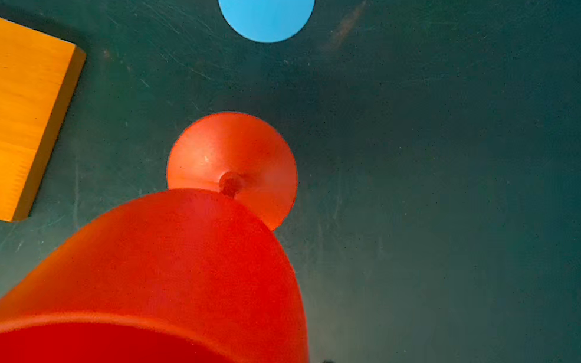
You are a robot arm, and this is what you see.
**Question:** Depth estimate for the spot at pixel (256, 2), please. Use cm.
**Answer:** 30.0 centimetres

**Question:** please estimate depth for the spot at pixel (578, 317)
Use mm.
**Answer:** 311 millimetres

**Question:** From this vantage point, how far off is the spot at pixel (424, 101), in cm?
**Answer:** 30.7 centimetres

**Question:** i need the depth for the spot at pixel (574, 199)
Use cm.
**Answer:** 31.2 centimetres

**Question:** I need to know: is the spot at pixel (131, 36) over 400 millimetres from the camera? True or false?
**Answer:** false

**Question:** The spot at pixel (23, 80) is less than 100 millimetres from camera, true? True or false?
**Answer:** false

